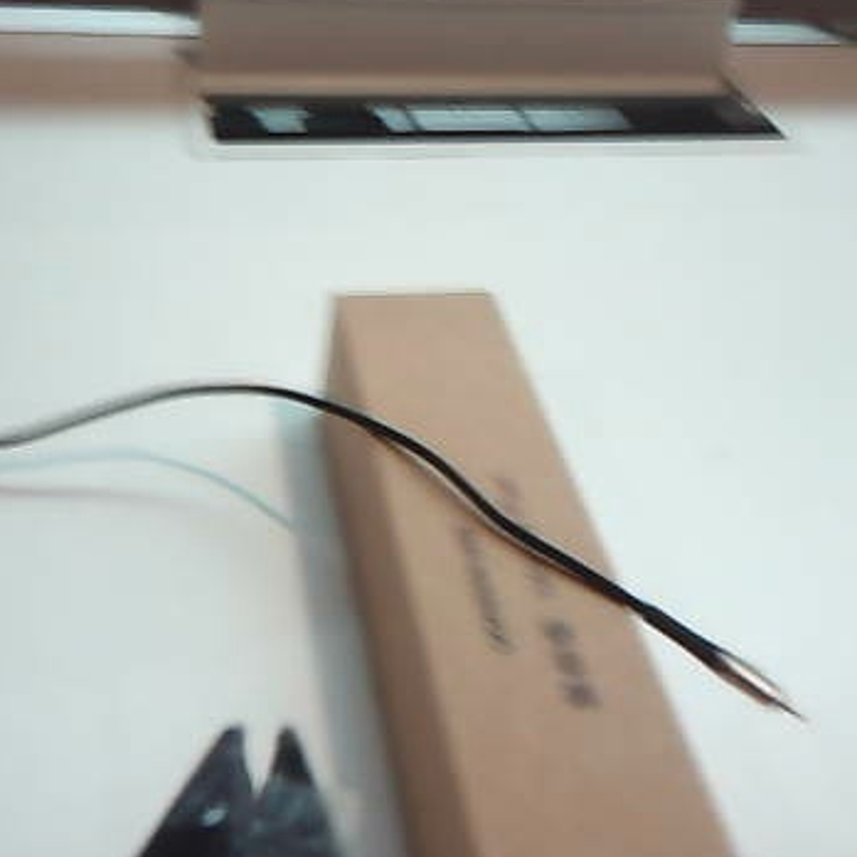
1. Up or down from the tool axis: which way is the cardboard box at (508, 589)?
down
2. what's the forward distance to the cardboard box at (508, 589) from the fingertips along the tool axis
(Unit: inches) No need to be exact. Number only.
7
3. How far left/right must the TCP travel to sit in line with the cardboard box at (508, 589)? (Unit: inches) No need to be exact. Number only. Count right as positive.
+2
